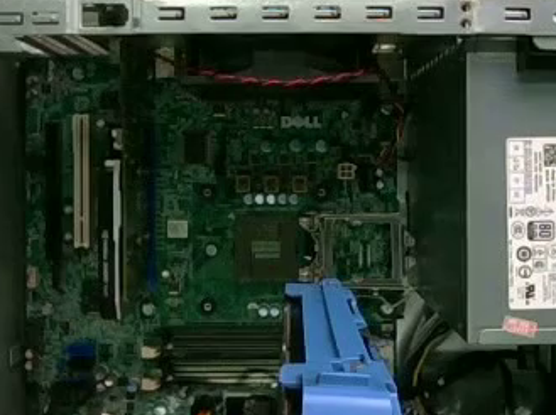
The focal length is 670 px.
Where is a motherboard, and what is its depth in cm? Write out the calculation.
Pixel: (185, 194)
Edges: (27, 252), (404, 250)
Apparent span = sqrt((404 - 27)**2 + (252 - 250)**2) = 377 px
True span ~ 24.4 cm
Depth = focal length * true span / apparent span = 670 * 24.4 / 377 = 43.4 cm
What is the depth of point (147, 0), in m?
0.282
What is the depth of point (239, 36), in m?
0.286
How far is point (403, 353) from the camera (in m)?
0.444
